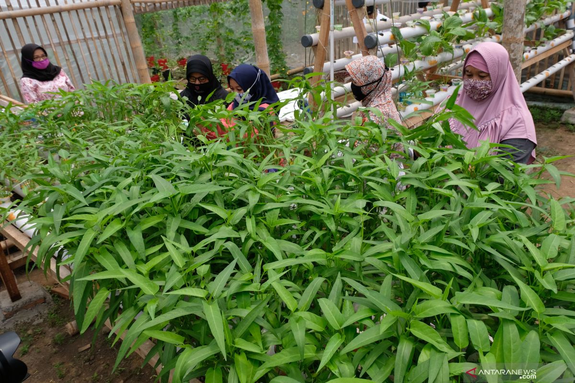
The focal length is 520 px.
Which has the lower depth value, the woman in pink hijab at pixel x=495, y=103 or the hydroponic pipe at pixel x=412, y=31?
The woman in pink hijab.
Next, the distance between the hydroponic pipe at pixel x=412, y=31 and the woman in pink hijab at pixel x=495, y=103.
1.01 metres.
Let me know the depth of the woman in floral headscarf at pixel x=374, y=91.
2.42 metres.
